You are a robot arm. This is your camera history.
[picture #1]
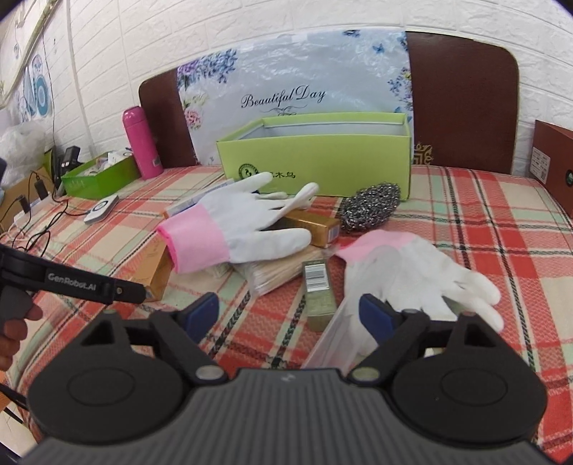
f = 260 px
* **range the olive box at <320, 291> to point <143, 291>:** 15 cm
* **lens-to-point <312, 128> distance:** 47 cm
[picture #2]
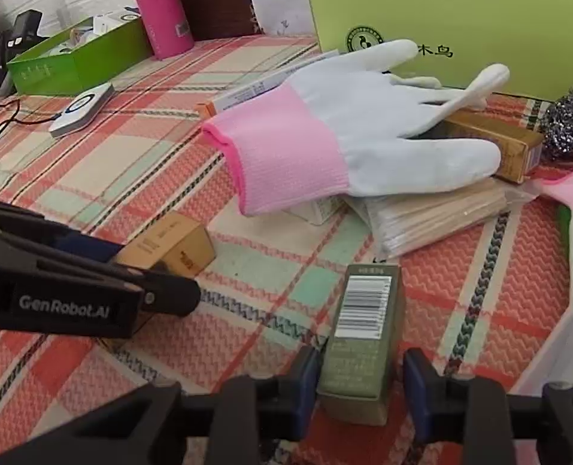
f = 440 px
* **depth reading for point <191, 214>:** 28 cm
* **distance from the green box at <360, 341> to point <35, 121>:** 60 cm
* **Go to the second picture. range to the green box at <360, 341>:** 14 cm
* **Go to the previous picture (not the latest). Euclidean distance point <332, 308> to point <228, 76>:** 48 cm
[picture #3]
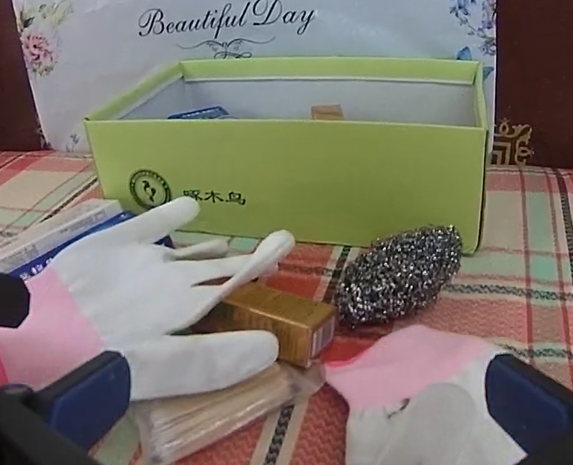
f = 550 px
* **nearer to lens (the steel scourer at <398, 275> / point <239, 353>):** Point <239, 353>
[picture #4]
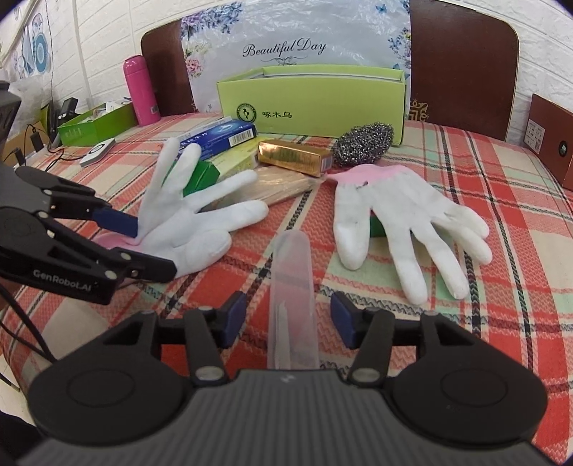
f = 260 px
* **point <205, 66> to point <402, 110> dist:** 44 cm
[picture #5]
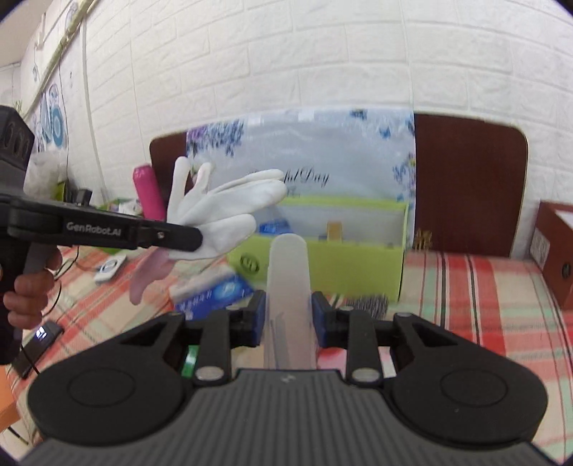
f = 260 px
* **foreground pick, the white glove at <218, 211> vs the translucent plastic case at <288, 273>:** The translucent plastic case
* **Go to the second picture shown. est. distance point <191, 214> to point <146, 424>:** 22 cm
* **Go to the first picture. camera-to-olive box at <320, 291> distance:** 20 cm
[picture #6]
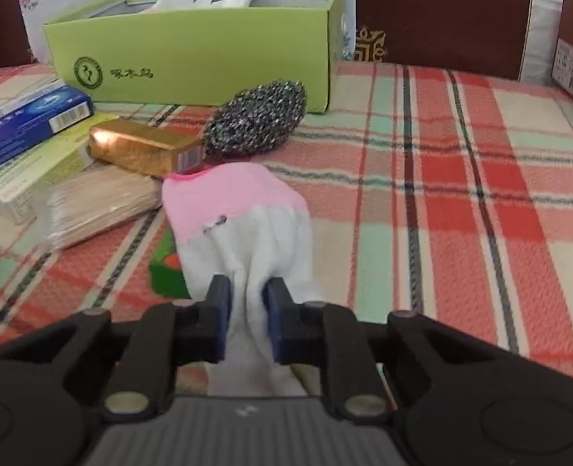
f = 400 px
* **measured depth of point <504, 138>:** 30 cm
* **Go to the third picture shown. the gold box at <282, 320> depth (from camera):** 27 cm
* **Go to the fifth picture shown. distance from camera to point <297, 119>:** 45 cm
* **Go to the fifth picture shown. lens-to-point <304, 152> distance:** 47 cm
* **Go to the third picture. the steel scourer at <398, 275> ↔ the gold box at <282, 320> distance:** 7 cm
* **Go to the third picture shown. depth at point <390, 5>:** 43 cm
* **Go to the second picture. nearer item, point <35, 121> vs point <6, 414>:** Point <6, 414>
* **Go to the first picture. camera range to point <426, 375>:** 5 cm
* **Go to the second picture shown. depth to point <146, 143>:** 38 cm
